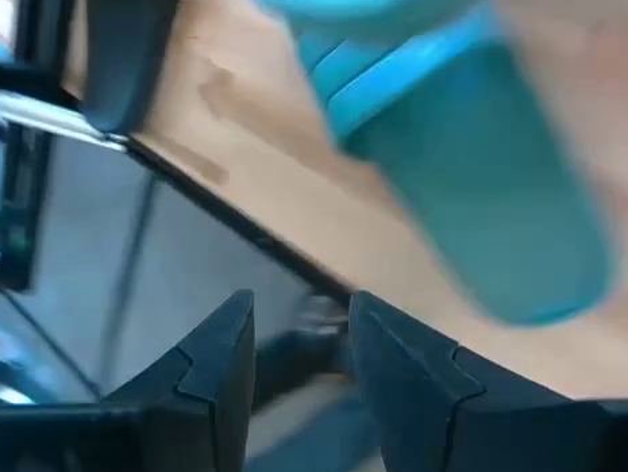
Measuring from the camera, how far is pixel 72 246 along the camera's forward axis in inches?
76.08

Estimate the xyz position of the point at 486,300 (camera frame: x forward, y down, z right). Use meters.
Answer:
(0.277, 0.039, 0.104)

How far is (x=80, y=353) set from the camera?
6.818ft

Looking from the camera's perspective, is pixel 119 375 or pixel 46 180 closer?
pixel 46 180

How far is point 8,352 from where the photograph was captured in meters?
2.46

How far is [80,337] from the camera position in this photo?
205.0 cm

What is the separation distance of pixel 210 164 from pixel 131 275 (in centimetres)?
155.7

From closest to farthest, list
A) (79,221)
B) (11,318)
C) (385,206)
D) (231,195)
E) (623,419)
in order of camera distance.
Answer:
(623,419), (385,206), (231,195), (79,221), (11,318)

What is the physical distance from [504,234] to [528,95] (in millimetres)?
77

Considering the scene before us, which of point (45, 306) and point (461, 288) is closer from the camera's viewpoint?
point (461, 288)

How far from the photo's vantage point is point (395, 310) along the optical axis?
0.10 meters

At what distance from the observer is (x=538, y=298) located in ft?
0.86

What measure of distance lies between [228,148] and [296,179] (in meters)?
0.07

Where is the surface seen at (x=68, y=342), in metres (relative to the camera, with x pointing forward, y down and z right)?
(2.120, 0.545, -1.253)

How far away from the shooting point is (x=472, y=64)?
254 mm

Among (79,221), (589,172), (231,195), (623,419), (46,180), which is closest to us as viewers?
(623,419)

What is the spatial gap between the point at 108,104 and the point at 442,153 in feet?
0.94

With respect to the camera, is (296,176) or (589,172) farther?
(296,176)

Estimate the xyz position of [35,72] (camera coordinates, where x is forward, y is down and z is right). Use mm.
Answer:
(418, -167, -283)

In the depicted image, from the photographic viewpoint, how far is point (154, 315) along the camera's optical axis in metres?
1.72

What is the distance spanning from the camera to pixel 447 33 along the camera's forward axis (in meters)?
0.21

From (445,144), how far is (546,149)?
0.05 m

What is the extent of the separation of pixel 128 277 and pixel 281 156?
163.7 cm
